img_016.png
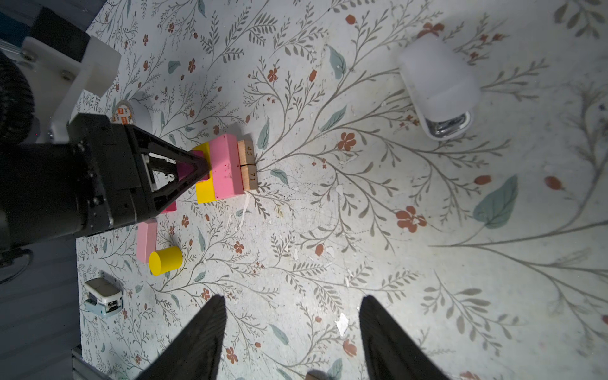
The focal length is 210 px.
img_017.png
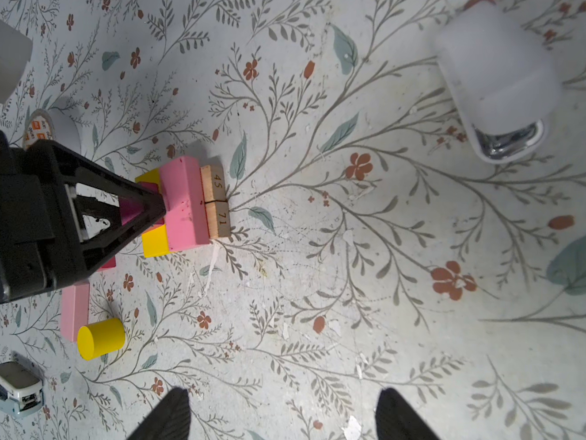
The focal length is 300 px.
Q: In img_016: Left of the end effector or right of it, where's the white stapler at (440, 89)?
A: Right.
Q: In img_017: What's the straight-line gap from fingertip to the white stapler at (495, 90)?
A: Approx. 12.1cm.
